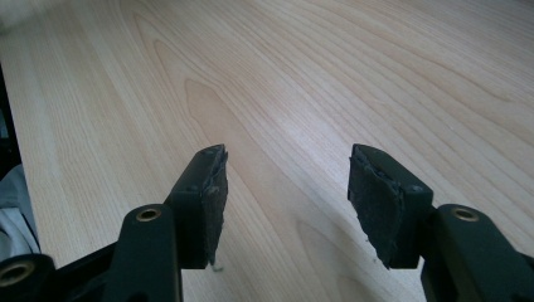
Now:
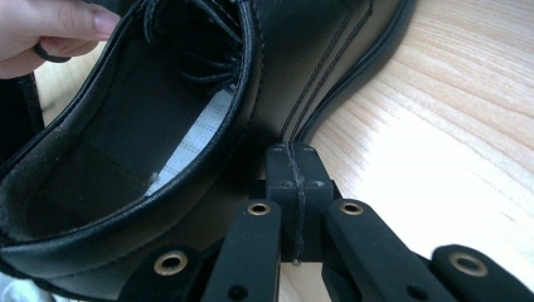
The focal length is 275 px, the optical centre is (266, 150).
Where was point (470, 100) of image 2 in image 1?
[398, 50]
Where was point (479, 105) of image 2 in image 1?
[404, 54]
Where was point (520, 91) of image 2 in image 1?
[433, 46]
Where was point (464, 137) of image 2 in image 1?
[391, 76]
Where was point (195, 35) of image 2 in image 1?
out of view
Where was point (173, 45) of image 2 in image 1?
out of view
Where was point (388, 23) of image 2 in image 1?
out of view
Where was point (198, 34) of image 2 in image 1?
out of view
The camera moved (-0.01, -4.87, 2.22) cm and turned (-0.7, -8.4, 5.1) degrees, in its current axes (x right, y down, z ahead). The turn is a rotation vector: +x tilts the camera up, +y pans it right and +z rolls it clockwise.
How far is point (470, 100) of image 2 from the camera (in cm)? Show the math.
Same point in image 1: (398, 50)
Lens distortion: small
Corrected for the turn = (398, 50) rotated by (0.7, 8.4, -5.1) degrees = (442, 23)
Disparity in y = 23 - 100 = -77 px
Pixels from centre = 23 - 150 = -127 px
Depth = (focal length * move down - pixels from centre * move ahead) / disparity = (275 * (-4.87) - (-127) * 2.22) / (-77) = (-1339.25 - (-281.94)) / (-77) = -1057.31 / (-77) = 13.7 cm
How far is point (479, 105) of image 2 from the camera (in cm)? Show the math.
Same point in image 1: (404, 54)
Lens distortion: small
Corrected for the turn = (404, 54) rotated by (0.7, 8.4, -5.1) degrees = (449, 27)
Disparity in y = 27 - 105 = -78 px
Pixels from centre = 27 - 150 = -123 px
Depth = (focal length * move down - pixels from centre * move ahead) / disparity = (275 * (-4.87) - (-123) * 2.22) / (-78) = (-1339.25 - (-273.06)) / (-78) = -1066.19 / (-78) = 13.7 cm
